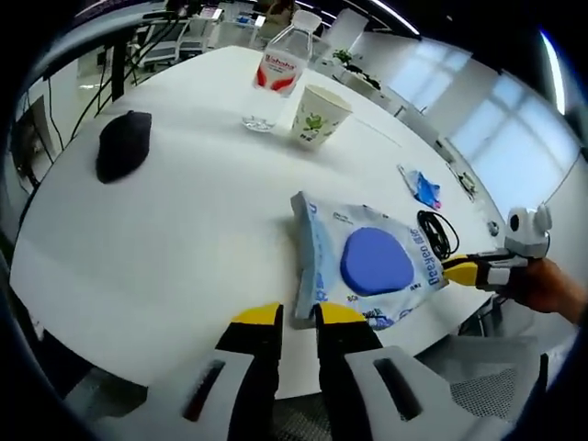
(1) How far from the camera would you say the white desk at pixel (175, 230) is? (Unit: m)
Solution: 0.126
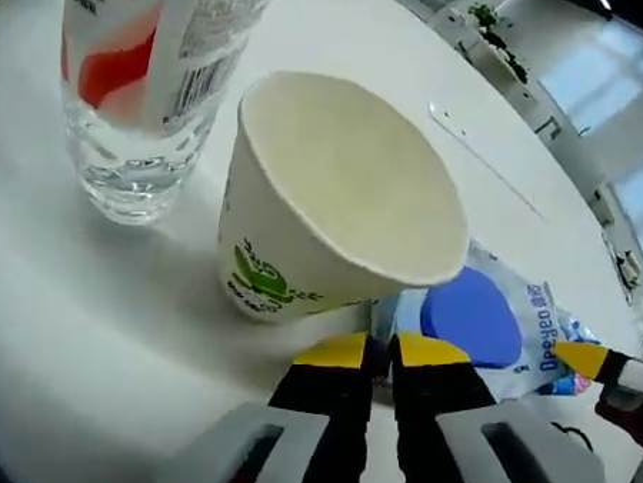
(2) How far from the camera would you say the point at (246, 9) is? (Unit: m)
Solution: 0.052
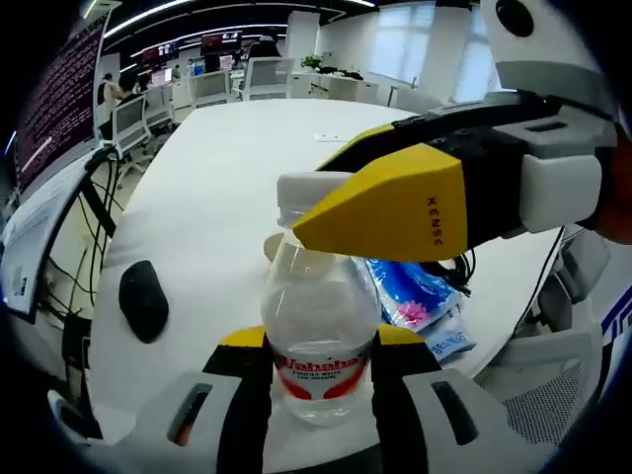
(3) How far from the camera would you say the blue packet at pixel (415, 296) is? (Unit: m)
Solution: 0.200
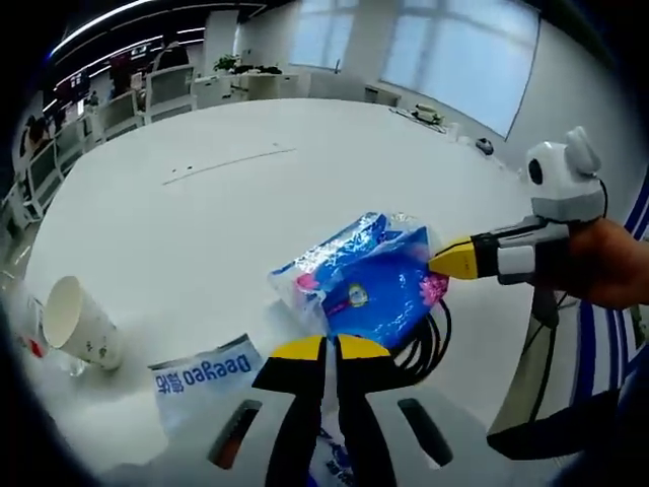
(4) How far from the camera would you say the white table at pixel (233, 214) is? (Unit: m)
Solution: 0.268
